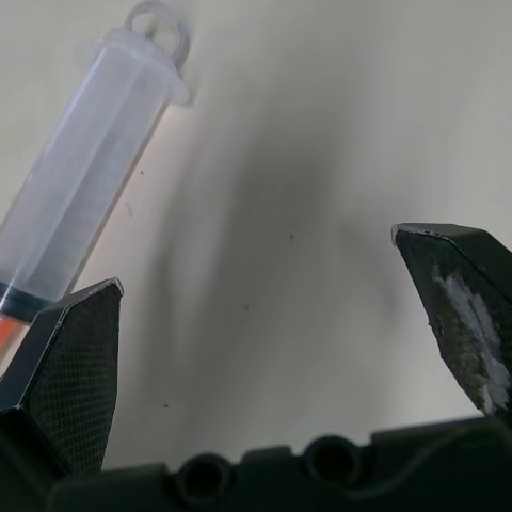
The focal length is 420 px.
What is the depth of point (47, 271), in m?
0.17
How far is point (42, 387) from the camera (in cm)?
6.4
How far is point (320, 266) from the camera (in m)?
0.17
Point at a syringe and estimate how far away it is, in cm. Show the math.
Location: (41, 245)
Edges: (28, 176), (104, 217)
Size in pixels = √((104 - 28)² + (217 - 176)²) = 86 px
Real size ≈ 3.8 cm
Depth = focal length · real size / size in pixels = 420 · 3.8 / 86 = 18.6 cm
